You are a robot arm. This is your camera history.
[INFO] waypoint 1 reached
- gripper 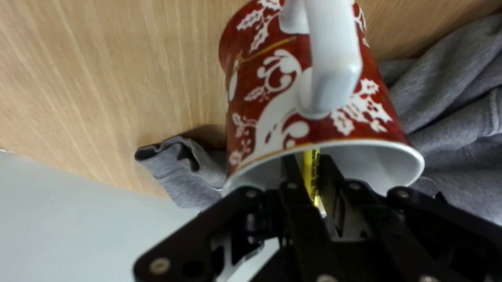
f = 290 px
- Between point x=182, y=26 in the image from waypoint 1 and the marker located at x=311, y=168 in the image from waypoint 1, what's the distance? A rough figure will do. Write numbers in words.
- One hundred two millimetres
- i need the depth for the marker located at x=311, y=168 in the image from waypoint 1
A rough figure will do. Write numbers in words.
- One hundred fifty-one millimetres
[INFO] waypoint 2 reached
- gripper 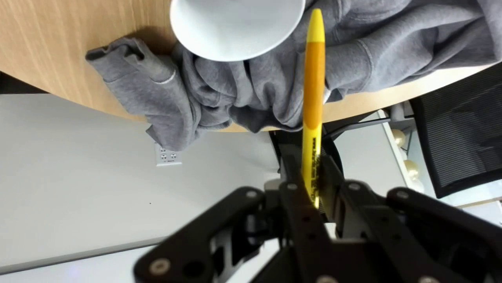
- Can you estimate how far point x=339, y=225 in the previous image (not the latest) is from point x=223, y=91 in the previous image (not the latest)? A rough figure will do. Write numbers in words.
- One hundred eighteen millimetres
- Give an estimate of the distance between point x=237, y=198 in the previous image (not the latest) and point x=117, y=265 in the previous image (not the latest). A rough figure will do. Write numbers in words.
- One thousand two hundred thirty-one millimetres
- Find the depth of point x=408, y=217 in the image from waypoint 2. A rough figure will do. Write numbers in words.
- One hundred thirteen millimetres
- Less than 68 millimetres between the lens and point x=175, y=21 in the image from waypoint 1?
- No
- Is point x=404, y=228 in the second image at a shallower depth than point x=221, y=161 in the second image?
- Yes
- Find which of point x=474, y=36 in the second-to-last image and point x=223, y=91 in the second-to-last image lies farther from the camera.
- Point x=223, y=91 in the second-to-last image
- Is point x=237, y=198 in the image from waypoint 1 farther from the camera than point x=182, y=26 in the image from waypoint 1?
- No
